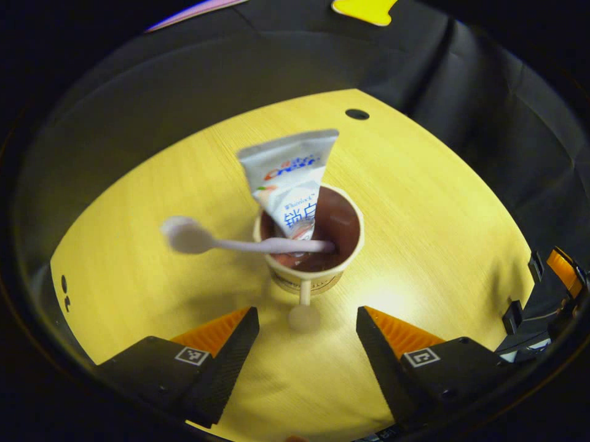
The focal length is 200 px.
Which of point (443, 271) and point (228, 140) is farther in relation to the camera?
point (228, 140)

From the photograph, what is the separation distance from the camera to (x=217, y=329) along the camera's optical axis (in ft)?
0.334

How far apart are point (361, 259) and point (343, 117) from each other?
33.9 centimetres

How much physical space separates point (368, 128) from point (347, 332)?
0.412m

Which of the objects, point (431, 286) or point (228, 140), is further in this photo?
point (228, 140)

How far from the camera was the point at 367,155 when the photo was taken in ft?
1.021

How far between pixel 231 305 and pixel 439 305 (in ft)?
0.875

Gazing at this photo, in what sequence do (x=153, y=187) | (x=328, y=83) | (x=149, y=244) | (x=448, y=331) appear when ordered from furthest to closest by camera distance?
(x=328, y=83) → (x=153, y=187) → (x=149, y=244) → (x=448, y=331)

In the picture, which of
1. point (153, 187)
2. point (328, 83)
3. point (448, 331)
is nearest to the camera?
point (448, 331)

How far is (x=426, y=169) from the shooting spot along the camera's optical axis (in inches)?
11.63

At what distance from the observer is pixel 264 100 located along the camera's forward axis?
33.7 centimetres

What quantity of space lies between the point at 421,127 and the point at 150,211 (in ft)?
2.000

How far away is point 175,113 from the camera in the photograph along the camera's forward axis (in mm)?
241

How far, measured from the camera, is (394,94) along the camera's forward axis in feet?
1.546

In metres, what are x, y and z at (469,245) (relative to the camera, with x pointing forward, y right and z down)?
(0.217, 0.274, 0.043)

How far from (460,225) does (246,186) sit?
0.345 metres

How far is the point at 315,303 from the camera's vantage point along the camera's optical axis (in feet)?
0.676

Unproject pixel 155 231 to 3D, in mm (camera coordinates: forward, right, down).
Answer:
(247, -216, 17)

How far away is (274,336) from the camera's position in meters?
0.188

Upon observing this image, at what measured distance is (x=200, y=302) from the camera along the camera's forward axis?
0.204 m

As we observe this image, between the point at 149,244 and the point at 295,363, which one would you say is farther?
the point at 149,244

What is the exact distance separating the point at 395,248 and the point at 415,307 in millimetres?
95

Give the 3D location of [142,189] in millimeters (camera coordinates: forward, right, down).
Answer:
(279, -282, -66)
